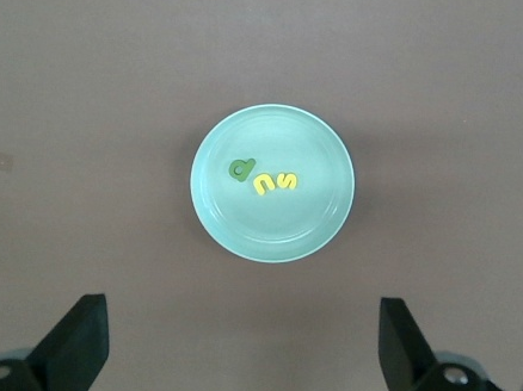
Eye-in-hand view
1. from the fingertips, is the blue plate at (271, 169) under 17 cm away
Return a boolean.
False
